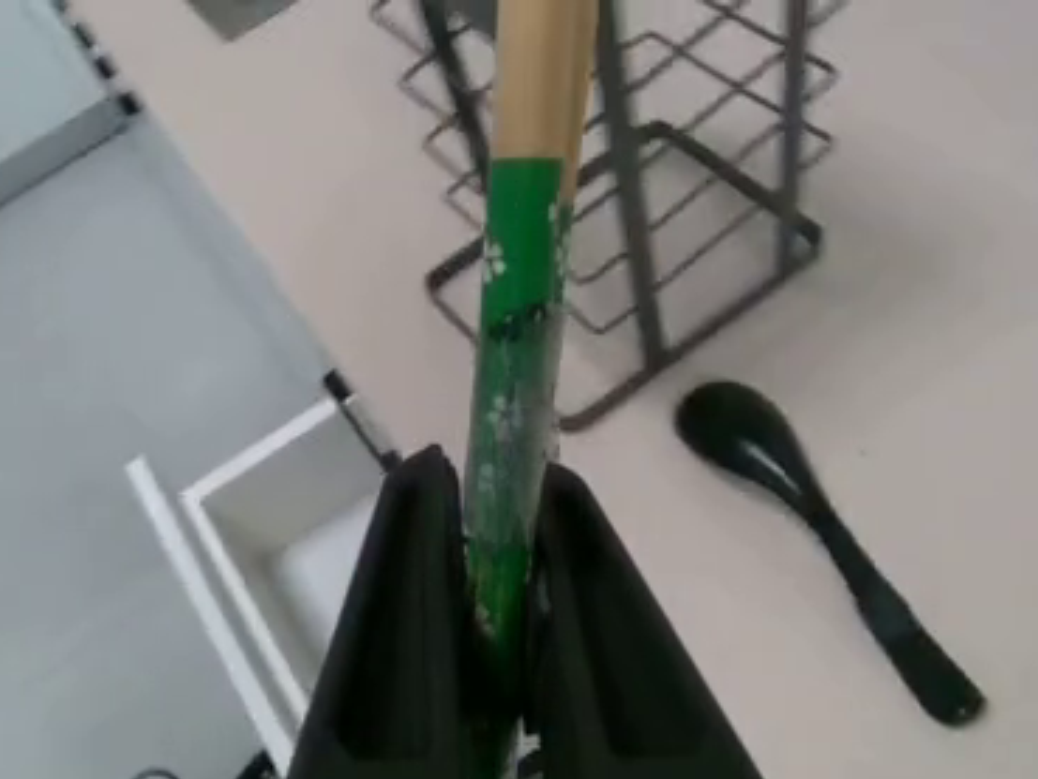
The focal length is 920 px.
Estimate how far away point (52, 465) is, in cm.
148.7
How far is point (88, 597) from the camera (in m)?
1.392
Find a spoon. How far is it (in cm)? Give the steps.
Position in the image: (834, 535)
Edge pixels: (698, 388), (983, 707)
Apparent size = √((983 - 698)² + (707 - 388)²) = 428 px
Actual size ≈ 15.8 cm
Distance from the camera = focal length · actual size / apparent size = 920 · 15.8 / 428 = 34.0 cm
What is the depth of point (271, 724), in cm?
65.9
